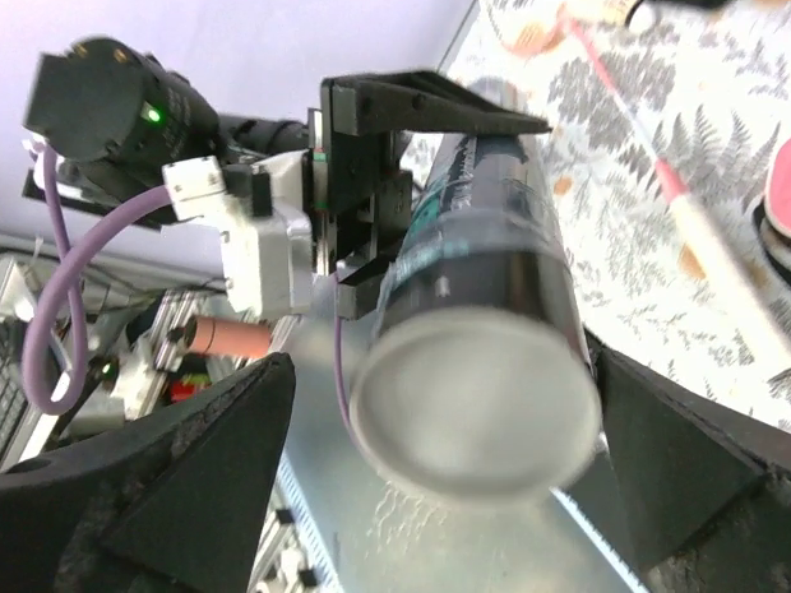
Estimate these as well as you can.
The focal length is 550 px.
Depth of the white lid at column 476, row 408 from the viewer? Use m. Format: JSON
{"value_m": 0.143}
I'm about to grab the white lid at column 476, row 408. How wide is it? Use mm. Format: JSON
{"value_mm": 63}
